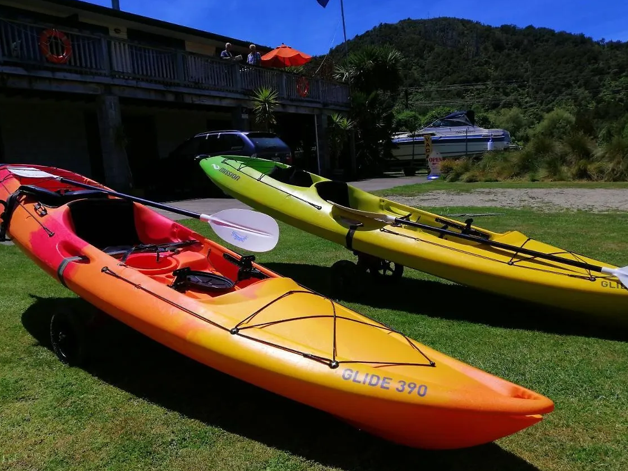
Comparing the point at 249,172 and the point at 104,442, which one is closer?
the point at 104,442

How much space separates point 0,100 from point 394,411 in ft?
45.8

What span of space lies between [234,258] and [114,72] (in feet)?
31.7

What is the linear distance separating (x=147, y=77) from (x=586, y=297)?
38.5ft

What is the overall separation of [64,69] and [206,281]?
943 centimetres

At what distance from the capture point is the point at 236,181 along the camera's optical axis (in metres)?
6.55

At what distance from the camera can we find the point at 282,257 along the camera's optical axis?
7.17 m

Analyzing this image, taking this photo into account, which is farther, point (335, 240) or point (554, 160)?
point (554, 160)

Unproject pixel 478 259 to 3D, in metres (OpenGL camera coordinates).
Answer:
(1.54, -0.22, -4.56)

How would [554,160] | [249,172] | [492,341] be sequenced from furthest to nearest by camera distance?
[554,160]
[249,172]
[492,341]

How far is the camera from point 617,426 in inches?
110

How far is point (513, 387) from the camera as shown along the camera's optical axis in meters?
2.41

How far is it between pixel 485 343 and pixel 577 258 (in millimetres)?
1393

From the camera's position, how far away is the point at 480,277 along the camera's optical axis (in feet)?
14.7

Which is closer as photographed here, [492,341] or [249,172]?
[492,341]

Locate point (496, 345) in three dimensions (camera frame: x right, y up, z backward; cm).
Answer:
(153, -92, -404)

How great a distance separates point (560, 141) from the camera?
19788 millimetres

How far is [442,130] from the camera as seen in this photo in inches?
1018

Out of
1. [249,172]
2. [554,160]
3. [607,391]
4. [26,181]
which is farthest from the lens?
[554,160]

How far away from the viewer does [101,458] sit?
2622mm

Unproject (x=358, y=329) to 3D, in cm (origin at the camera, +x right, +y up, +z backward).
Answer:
(27, -58, -296)

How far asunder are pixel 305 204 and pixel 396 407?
3.66 metres

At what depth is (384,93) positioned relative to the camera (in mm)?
25063
